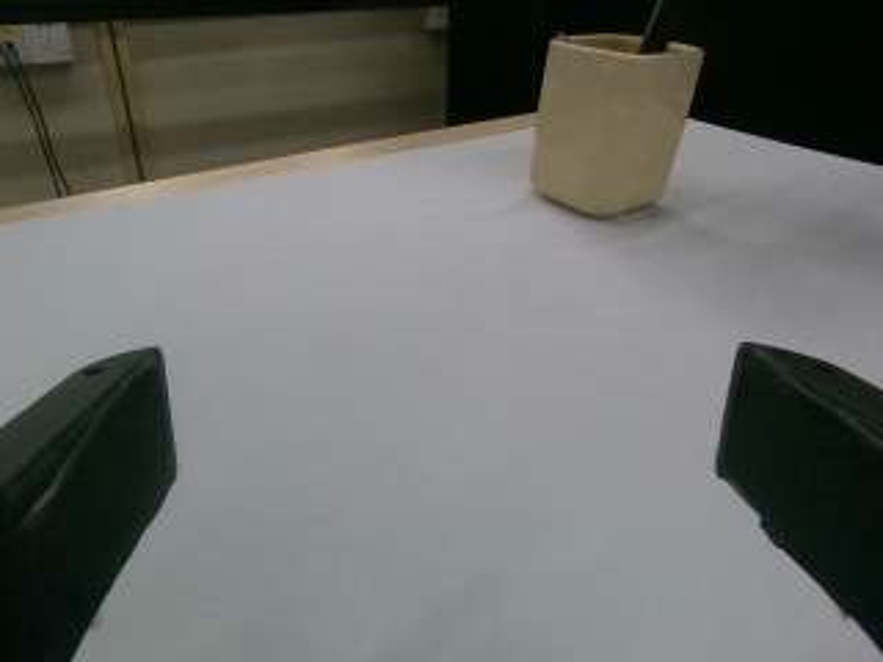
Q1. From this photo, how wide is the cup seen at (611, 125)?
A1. Approximately 9.7 centimeters.

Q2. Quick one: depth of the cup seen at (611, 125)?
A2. Approximately 38.3 centimeters.

